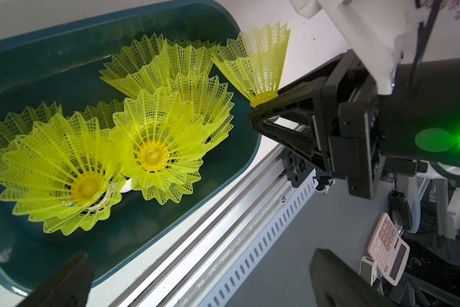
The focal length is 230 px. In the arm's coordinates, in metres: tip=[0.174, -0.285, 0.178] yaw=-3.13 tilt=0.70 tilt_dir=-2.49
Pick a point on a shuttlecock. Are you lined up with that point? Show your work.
Shuttlecock: pixel (62, 180)
Going straight down, the gripper lands at: (113, 175)
Gap right in the picture ≈ -0.045 m
Gap up in the picture ≈ 0.014 m (measured parallel to the ground, though from here the point appears below the landing spot)
Picture right, in the arm's axes = (cos(yaw), sin(yaw)) = (cos(-3.13), sin(-3.13)) = (-1.000, -0.012)
Picture up, in the arm's axes = (-sin(yaw), cos(yaw)) = (0.012, -1.000)
Move = gap right × picture right + gap up × picture up = -0.045 × (-1.000, -0.012) + 0.014 × (0.012, -1.000) = (0.045, -0.013) m
New position = tip + move = (0.174, -0.285) + (0.045, -0.013) = (0.219, -0.298) m
Distance to move = √(0.045² + (-0.013)²) = 0.047 m
Lined up (within 0.02 m)? 0.047 ≥ 0.02, so no
